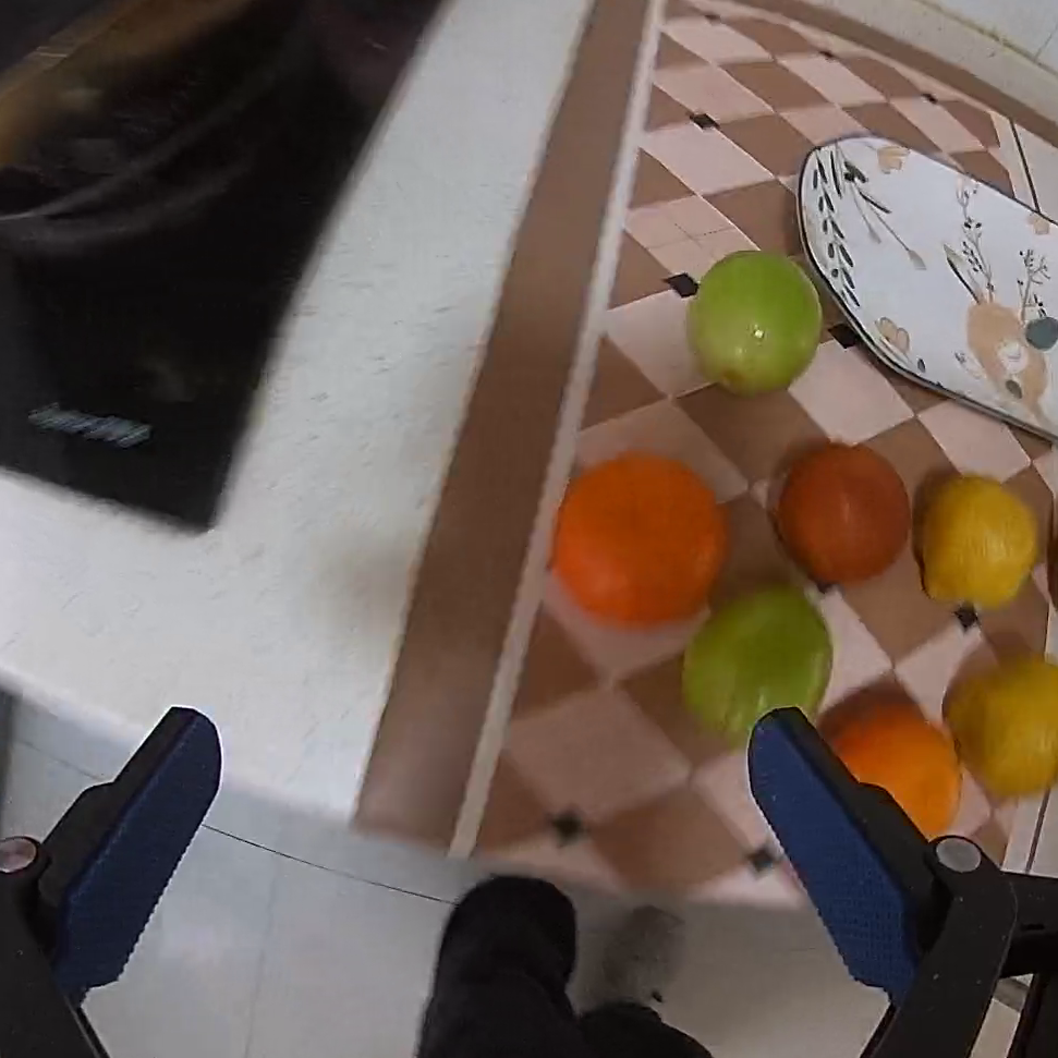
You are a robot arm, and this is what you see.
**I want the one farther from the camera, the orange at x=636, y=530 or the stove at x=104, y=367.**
The stove is more distant.

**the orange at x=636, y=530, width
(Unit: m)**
Approximately 0.055 m.

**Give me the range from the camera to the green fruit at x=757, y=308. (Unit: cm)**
I'd estimate 21.3 cm.

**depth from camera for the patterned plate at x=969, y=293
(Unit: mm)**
Around 250 mm.

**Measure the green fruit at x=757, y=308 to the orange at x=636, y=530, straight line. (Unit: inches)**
I'd say 3.7 in.

